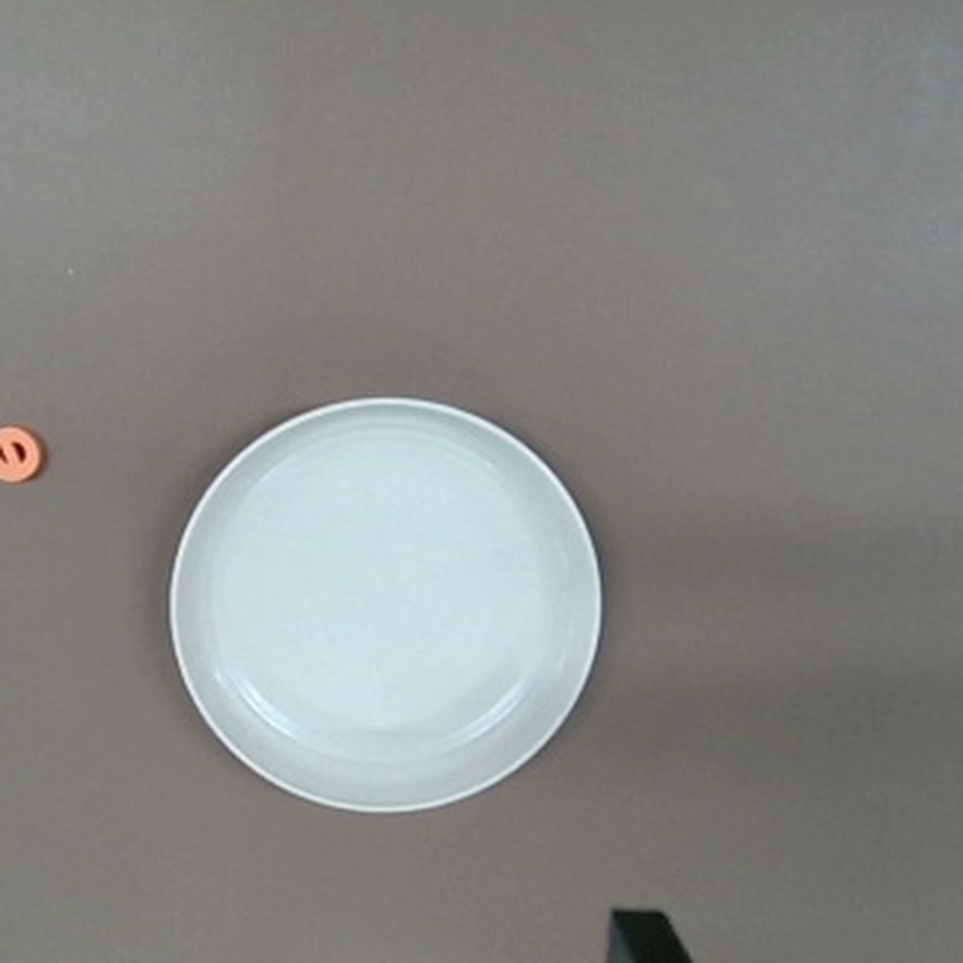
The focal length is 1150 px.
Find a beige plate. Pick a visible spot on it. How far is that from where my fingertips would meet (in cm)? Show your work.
Where the fingertips would meet: pixel (279, 934), depth ≈ 16.4 cm
Beige plate: pixel (384, 604), depth ≈ 55.1 cm
Forward = object depth - fingertip depth = 55.1 - 16.4 = 38.7 cm
Right of the fingertips ≈ 2.5 cm
Down from the fingertips ≈ -1.7 cm
Distance = √(forward² + right² + down²) = √(38.7² + 2.5² + (-1.7)²) = 38.8 cm
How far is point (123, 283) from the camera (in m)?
0.53
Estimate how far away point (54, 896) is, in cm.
58.9
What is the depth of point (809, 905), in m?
0.59
